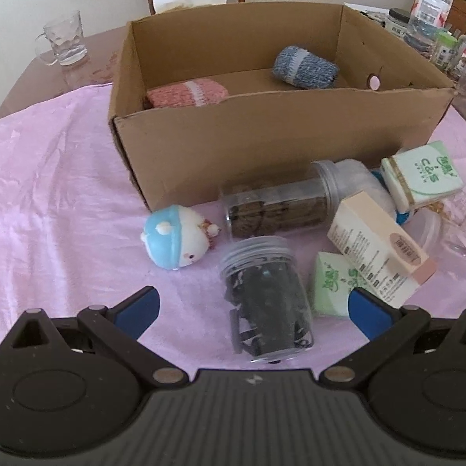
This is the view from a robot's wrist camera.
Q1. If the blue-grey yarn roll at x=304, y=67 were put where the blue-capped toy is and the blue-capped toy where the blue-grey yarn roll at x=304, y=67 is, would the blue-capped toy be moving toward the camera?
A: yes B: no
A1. B: no

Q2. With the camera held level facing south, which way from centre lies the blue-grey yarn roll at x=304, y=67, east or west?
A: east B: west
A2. B: west

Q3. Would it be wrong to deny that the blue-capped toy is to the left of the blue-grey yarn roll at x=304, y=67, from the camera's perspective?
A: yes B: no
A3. A: yes

